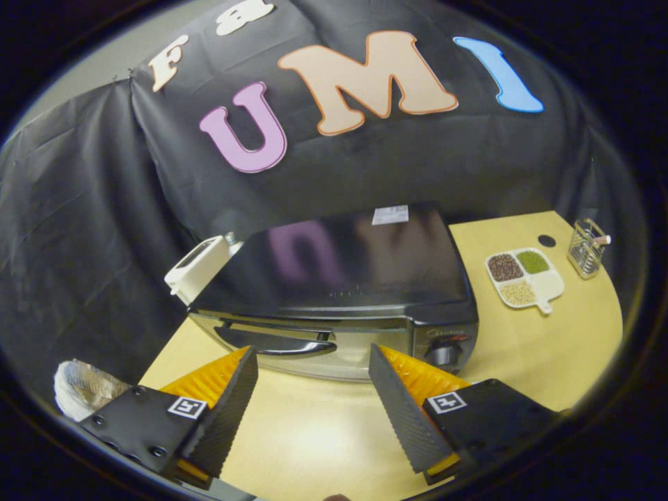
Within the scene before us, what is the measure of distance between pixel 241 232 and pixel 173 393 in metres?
0.812

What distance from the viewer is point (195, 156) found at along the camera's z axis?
0.631 metres

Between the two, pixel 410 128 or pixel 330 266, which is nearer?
pixel 330 266

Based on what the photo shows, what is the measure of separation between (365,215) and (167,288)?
79.4cm

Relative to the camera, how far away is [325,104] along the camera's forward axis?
435mm

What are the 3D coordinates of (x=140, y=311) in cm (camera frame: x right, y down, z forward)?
(-68.9, 24.4, 56.8)

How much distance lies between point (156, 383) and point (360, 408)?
49.0cm

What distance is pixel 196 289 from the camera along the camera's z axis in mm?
484

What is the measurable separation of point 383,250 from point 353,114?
0.427 m

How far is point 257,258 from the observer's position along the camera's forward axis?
11.44 inches

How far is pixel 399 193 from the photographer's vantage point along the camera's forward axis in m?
0.557

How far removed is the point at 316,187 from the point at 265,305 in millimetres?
496

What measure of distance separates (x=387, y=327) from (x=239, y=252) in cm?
26.1

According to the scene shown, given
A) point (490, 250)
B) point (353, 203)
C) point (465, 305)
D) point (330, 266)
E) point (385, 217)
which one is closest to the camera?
point (465, 305)

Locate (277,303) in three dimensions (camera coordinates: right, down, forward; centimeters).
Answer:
(-5.0, 5.5, 19.7)

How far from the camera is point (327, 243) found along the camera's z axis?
26.5 cm

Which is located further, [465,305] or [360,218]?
[360,218]

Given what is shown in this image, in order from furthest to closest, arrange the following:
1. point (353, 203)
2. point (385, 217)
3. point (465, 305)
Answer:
1. point (353, 203)
2. point (385, 217)
3. point (465, 305)

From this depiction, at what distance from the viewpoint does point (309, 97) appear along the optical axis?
429mm

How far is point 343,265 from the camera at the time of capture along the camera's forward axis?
0.217 metres

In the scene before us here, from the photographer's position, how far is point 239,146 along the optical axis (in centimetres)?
58.6

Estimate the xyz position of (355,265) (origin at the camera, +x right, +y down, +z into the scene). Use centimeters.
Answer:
(2.0, 1.6, 21.1)

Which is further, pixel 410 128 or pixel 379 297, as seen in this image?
pixel 410 128
